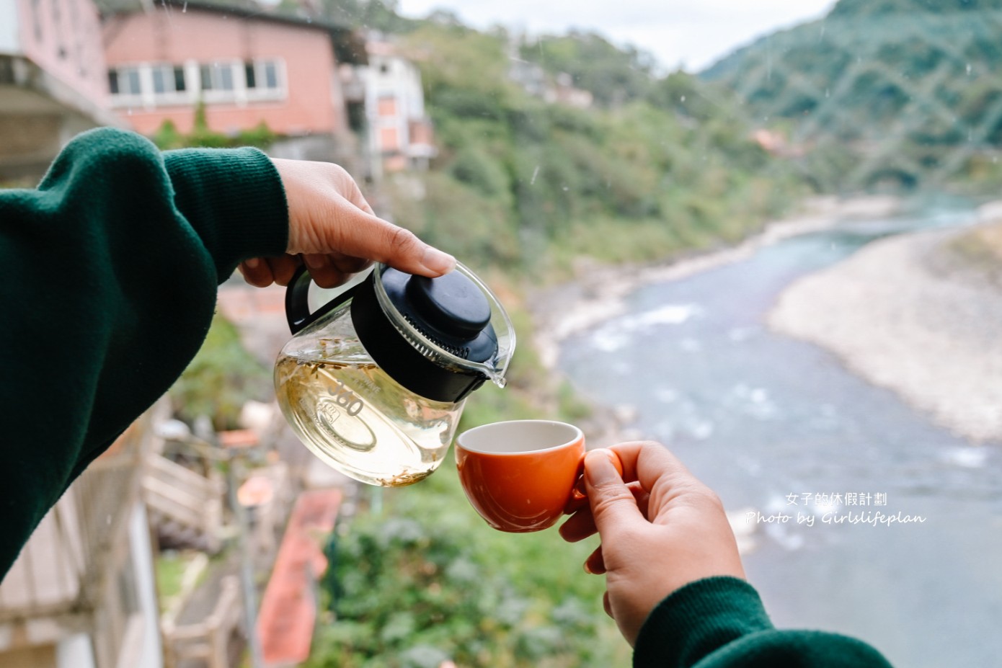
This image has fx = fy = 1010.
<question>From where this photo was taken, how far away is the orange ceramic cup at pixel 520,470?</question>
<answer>That's 0.529 m.</answer>
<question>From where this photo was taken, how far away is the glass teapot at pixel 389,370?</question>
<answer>That's 0.494 m.</answer>
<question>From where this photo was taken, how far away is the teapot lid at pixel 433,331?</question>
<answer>That's 0.484 m.</answer>
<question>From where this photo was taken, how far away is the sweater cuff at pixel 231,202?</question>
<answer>That's 0.497 m.</answer>
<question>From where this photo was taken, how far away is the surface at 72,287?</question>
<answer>That's 0.431 m.</answer>
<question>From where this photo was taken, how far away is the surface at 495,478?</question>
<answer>That's 0.536 m.</answer>
